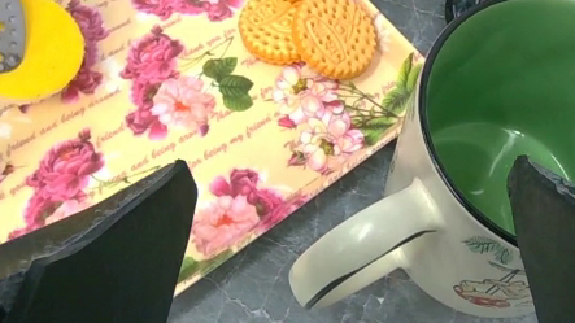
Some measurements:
A graduated filter darkens the photo progressively toward its top edge. Which of the green-lined mug or the yellow biscuit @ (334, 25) gets darkened more?
The yellow biscuit
Which side of the image has the green-lined mug in it, right or left?
Right
In a copy of this image mirrored left-to-right, is the yellow biscuit to the left or right of the green-lined mug?
Right
If the image were displayed upside down on a monitor, which of the green-lined mug or the yellow biscuit would a viewer see further down the screen?
The yellow biscuit
